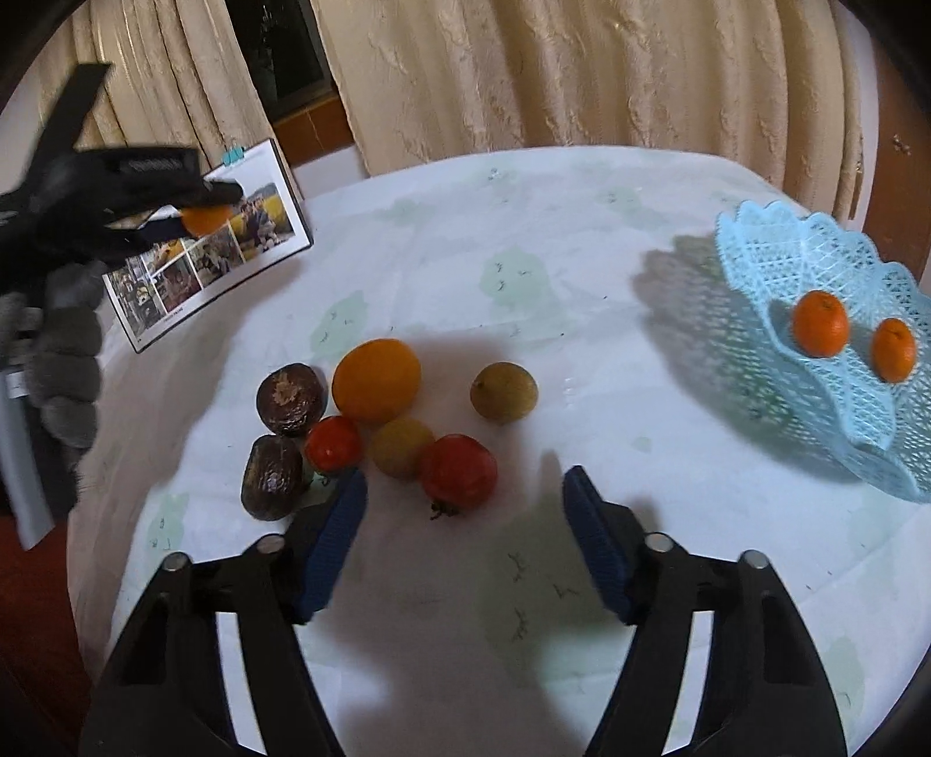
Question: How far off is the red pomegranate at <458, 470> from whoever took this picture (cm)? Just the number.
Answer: 12.3

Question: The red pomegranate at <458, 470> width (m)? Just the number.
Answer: 0.030

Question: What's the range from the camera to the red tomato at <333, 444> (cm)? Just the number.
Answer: 14.5

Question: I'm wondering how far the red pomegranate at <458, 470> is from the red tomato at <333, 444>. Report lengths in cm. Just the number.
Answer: 5.8

